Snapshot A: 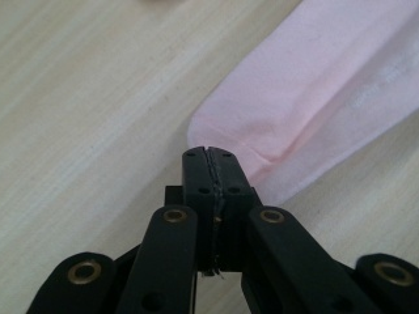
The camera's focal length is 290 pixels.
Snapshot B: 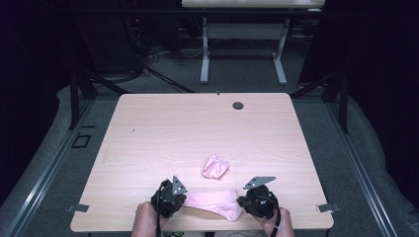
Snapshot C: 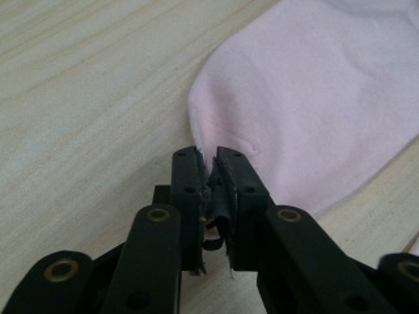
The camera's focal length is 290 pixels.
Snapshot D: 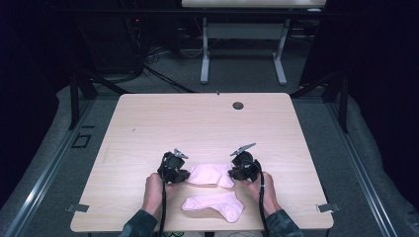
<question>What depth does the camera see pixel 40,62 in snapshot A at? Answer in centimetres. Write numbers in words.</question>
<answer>fifteen centimetres</answer>
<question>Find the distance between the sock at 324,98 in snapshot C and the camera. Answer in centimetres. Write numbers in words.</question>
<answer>thirteen centimetres</answer>
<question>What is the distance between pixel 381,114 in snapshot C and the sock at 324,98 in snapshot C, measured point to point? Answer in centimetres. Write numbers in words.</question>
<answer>three centimetres</answer>
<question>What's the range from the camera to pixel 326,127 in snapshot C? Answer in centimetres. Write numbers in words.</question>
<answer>thirteen centimetres</answer>
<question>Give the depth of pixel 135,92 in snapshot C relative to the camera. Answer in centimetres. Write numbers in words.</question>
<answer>twelve centimetres</answer>
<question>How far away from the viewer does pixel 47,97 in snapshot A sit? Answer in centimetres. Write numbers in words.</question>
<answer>fourteen centimetres</answer>
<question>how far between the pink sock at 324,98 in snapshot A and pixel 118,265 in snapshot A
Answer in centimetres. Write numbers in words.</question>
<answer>ten centimetres</answer>
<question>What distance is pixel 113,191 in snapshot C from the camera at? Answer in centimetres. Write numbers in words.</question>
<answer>eleven centimetres</answer>
